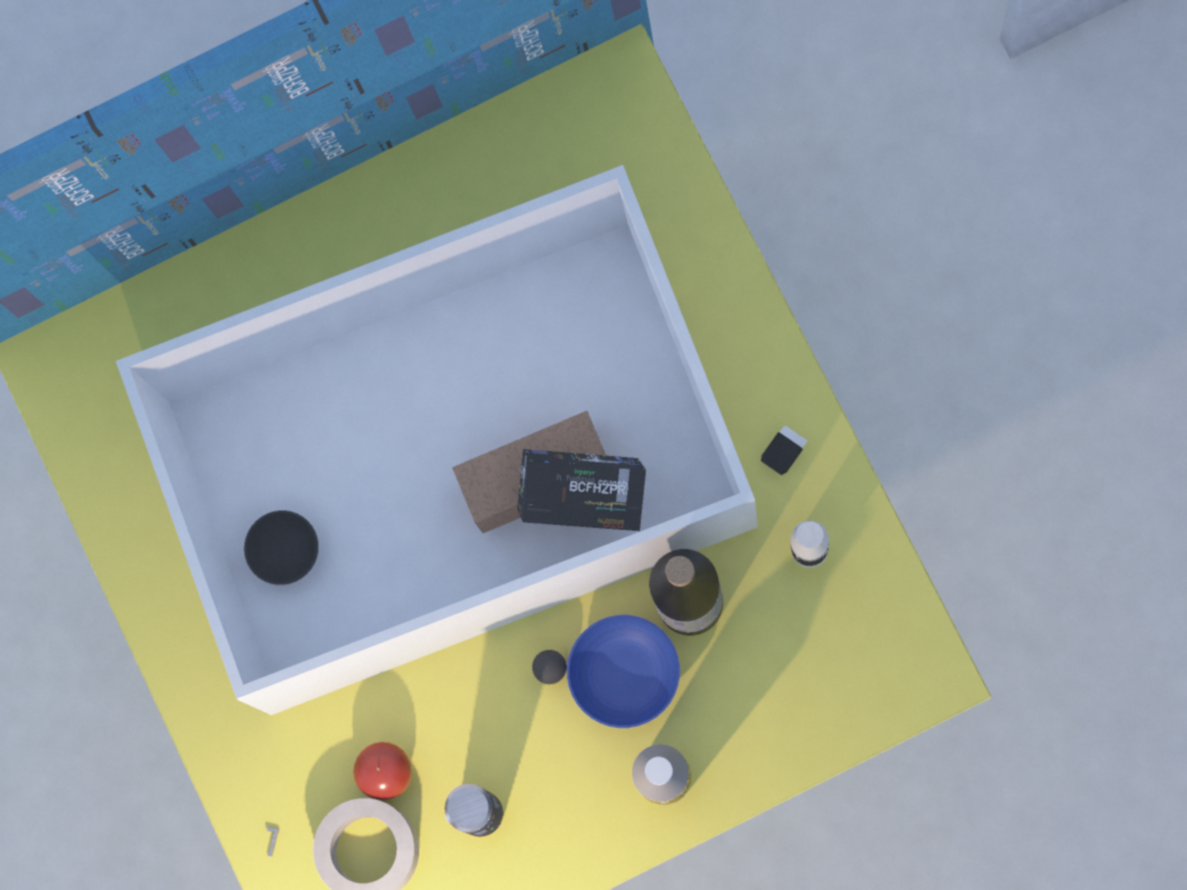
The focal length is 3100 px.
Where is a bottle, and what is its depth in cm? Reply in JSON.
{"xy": [686, 591], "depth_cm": 332.0}
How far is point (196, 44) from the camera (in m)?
4.548
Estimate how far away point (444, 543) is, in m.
3.584
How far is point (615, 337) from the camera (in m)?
3.610
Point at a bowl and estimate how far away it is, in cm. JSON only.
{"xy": [623, 671], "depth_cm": 354.4}
